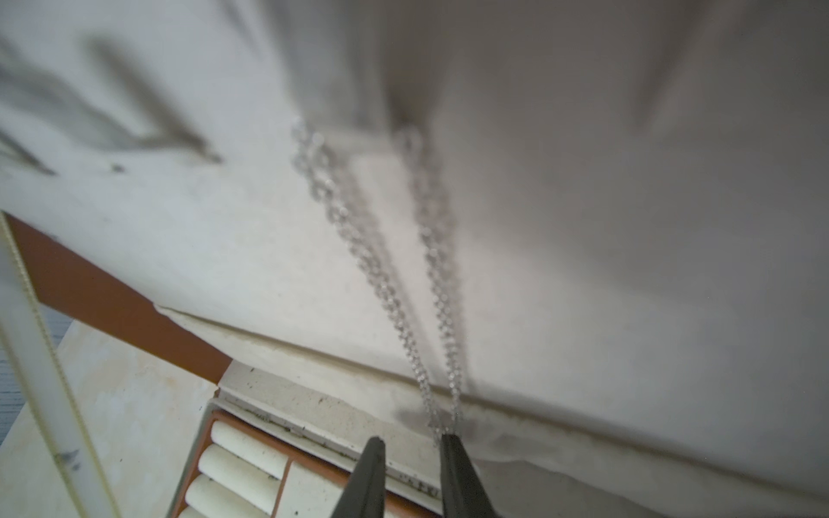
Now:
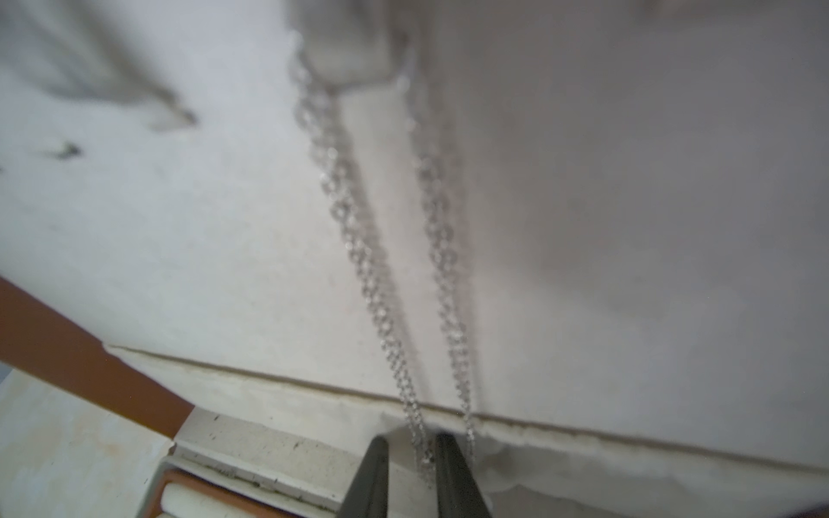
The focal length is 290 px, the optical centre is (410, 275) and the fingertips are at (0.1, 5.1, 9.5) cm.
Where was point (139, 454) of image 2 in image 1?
[192, 386]
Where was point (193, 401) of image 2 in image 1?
[231, 355]
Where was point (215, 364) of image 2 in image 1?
[249, 331]
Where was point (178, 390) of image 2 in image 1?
[218, 346]
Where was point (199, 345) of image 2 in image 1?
[235, 316]
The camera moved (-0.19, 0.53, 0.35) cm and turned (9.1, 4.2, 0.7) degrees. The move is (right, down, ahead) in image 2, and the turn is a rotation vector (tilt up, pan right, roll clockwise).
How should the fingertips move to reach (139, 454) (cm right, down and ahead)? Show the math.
Match in image 1: (192, 386)
Lens distortion: small
Corrected for the turn = (192, 386) rotated by (-9.1, -4.2, -0.7) degrees = (138, 456)
Shift in y = 456 - 454 = 2 px, too small to triangulate
Depth by eye ≈ 22.6 cm
Right of the camera ≈ -21.2 cm
Down from the camera ≈ 13.0 cm
From the fingertips = (right, down, depth) - fingertips = (-21.2, 13.0, 22.6) - (0.1, 5.1, 9.5) = (-21.3, 7.9, 13.1) cm
Would the fingertips close on that exact spot? no
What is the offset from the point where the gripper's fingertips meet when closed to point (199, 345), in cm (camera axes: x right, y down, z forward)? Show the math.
Match in image 1: (235, 316)
Lens distortion: small, but non-square pixels can throw off triangulation
Depth by eye ≈ 9.3 cm
Right of the camera = (x - centre x) · depth / focal length = (199 - 410) · 9.3 / 290 = -6.8 cm
Down from the camera = (y - centre y) · depth / focal length = (345 - 275) · 9.3 / 290 = 2.2 cm
From the fingertips = (right, down, depth) - fingertips = (-6.8, 2.2, 9.3) - (0.1, 5.1, 9.5) = (-6.9, -2.9, -0.2) cm
Would the fingertips close on that exact spot? no
